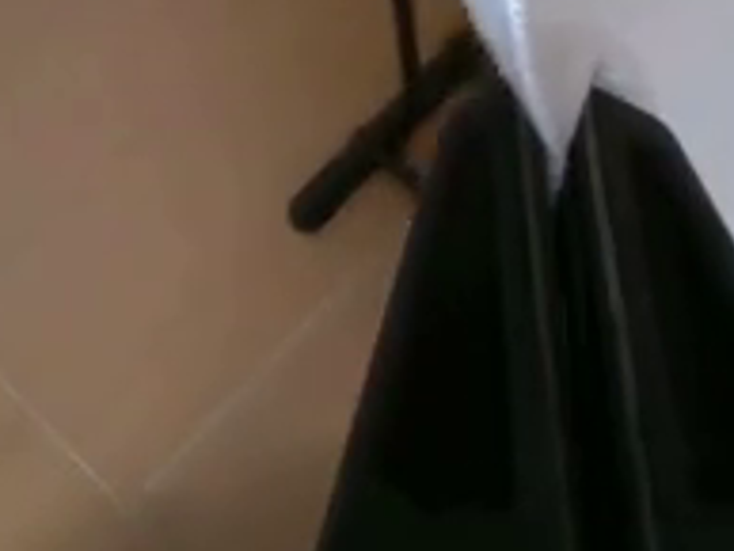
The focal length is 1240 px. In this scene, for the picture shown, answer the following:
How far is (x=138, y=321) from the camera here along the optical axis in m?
1.405

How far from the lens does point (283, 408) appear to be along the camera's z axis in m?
1.351

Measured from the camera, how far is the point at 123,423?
1.366 m

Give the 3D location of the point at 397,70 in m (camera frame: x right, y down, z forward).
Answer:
(0.039, -0.249, 1.480)

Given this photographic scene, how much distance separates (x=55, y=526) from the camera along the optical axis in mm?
1337

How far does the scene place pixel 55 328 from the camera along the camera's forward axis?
141.3cm

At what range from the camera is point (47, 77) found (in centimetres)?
153.1

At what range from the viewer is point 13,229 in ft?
4.803

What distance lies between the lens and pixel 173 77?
1512mm

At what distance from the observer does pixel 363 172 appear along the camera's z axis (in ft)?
4.619
